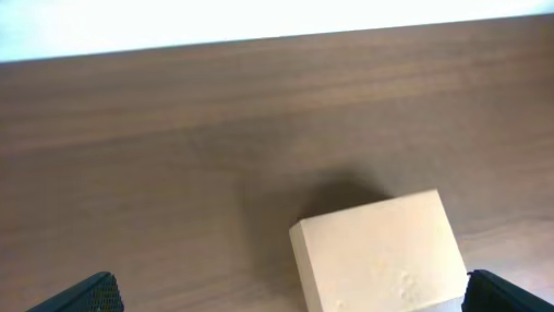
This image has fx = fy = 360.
(1) Is the gap between the camera and point 177,82 smaller than 0.3 meters? Yes or no?
Solution: No
(2) Say the depth of point 175,111. I need it in m. Digits only.
Solution: 0.568
(3) Point 83,310 and point 512,188: how much farther off is the second one? I need it in m. Digits only.
Solution: 0.514
